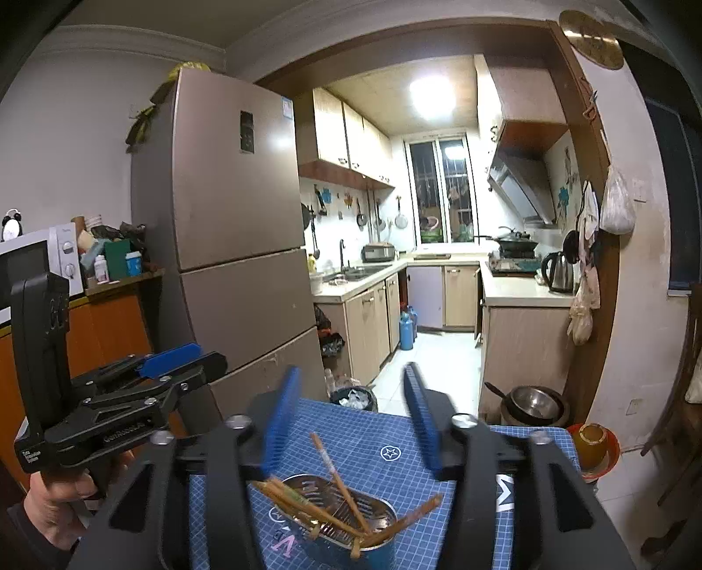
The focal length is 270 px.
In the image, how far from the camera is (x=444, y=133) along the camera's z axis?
2668 millimetres

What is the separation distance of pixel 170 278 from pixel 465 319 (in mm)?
2681

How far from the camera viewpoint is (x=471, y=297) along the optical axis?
256.7 cm

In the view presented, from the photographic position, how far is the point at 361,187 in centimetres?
284.9

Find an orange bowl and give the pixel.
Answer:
(614,447)

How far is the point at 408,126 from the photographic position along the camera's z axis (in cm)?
258.6

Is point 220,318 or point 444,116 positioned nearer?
point 220,318

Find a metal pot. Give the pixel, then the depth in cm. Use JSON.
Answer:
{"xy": [533, 401], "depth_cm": 109.4}

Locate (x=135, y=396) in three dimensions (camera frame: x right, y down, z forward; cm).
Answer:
(-11.7, 5.4, 10.6)

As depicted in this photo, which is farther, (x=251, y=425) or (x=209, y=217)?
(x=209, y=217)

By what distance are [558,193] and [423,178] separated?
200.5 centimetres

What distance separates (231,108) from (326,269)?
5.775ft

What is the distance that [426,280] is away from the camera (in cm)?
277.0

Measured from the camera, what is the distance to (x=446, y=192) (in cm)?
297.9

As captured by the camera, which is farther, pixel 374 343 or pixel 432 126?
pixel 432 126

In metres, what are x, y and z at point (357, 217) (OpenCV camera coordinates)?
(0.087, -0.919, 2.996)

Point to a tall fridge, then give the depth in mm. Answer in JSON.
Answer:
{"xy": [229, 246], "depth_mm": 791}

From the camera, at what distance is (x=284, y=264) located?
1.016 meters

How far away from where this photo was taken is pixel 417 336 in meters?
2.851

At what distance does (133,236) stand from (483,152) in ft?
10.861
